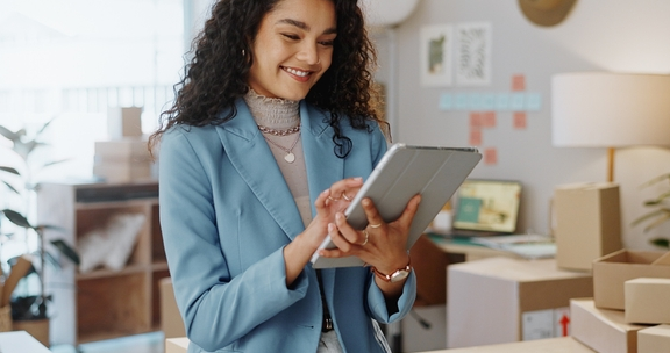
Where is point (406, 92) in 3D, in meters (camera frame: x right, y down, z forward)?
(0.39, -0.46, 5.63)

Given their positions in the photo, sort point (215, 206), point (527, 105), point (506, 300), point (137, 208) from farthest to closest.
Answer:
point (137, 208)
point (527, 105)
point (506, 300)
point (215, 206)

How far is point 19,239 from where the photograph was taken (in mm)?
5864

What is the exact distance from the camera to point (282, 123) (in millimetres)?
1779

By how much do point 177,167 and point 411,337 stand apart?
373 centimetres

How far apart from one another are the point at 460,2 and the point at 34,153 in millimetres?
2597

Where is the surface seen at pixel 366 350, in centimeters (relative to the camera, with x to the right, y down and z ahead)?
(5, 28, 167)

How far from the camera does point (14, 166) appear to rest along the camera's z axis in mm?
5817

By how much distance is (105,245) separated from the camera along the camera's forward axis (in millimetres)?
5789

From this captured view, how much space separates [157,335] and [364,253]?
4807 mm

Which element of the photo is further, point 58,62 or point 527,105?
point 58,62

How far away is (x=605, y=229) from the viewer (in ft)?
12.9

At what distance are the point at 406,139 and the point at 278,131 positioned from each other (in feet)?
13.1

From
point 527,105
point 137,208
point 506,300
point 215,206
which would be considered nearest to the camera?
point 215,206

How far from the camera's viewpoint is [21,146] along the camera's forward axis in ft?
17.8

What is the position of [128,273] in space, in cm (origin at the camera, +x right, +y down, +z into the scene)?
(-119, 56, 591)

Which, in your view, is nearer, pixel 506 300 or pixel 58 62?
pixel 506 300

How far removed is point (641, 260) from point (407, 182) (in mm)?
1565

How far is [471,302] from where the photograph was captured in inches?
163

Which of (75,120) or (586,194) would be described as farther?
(75,120)

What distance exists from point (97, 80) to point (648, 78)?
11.6 ft

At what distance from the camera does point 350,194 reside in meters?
1.53

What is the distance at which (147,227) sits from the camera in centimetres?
589
